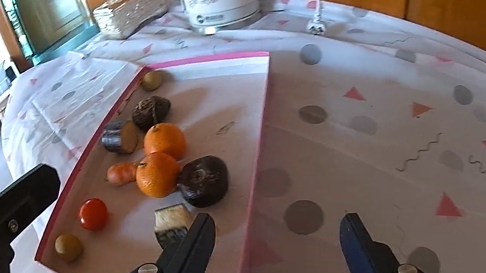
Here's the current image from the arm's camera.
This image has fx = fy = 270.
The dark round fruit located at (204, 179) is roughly 0.04 meters across.
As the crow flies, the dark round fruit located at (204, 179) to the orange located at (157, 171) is 0.04 meters.
